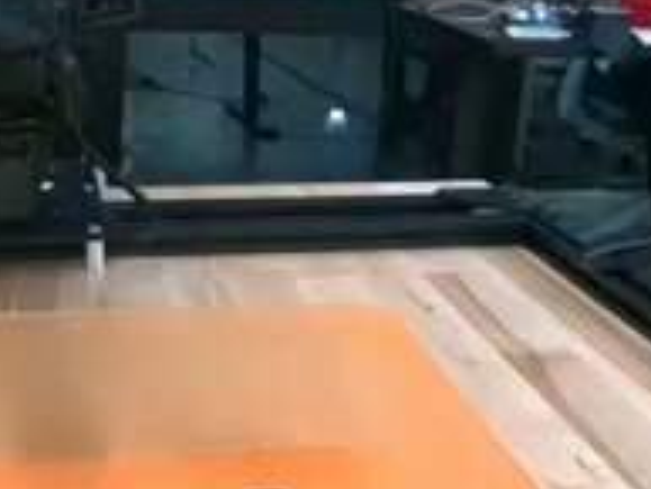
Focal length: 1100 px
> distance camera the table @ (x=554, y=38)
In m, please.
2.52 metres
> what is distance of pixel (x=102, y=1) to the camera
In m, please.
0.56 metres
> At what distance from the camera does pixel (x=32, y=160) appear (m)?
0.72 metres
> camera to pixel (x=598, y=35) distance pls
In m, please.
2.52 metres
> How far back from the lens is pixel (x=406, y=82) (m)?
3.50 metres
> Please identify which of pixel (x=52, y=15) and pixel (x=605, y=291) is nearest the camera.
pixel (x=52, y=15)
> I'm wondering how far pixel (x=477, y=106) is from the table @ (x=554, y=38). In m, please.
0.48 metres
